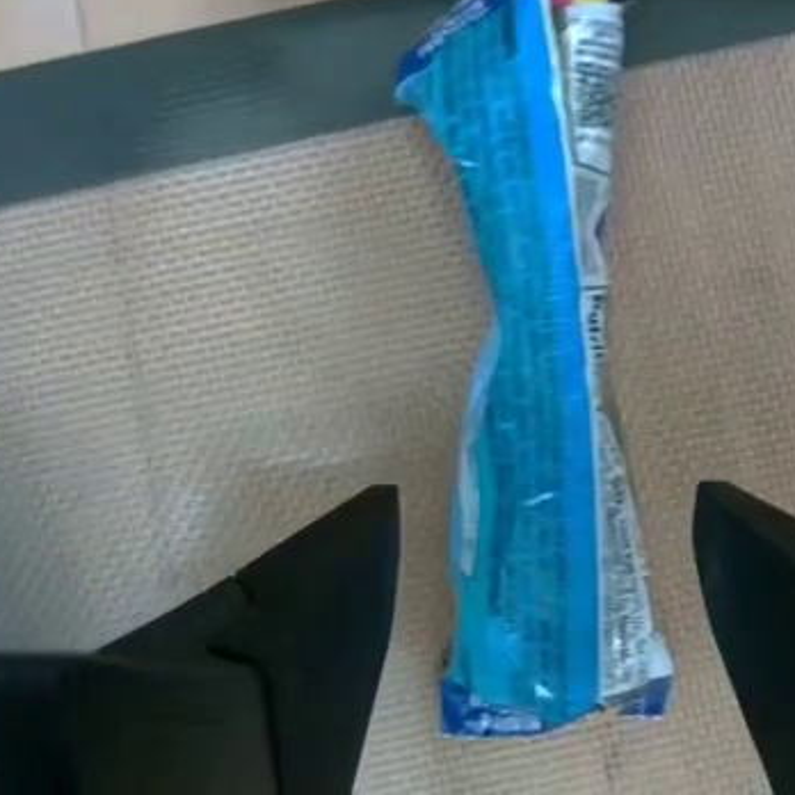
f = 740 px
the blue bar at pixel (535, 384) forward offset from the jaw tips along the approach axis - 0.3 in
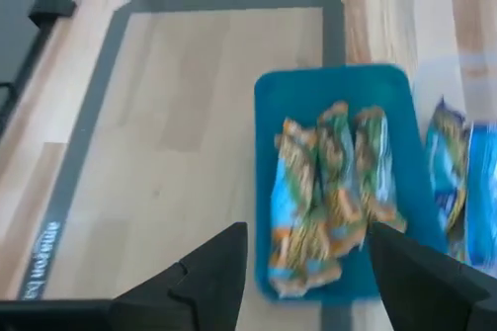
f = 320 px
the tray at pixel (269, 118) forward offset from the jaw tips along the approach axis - 7.3 in
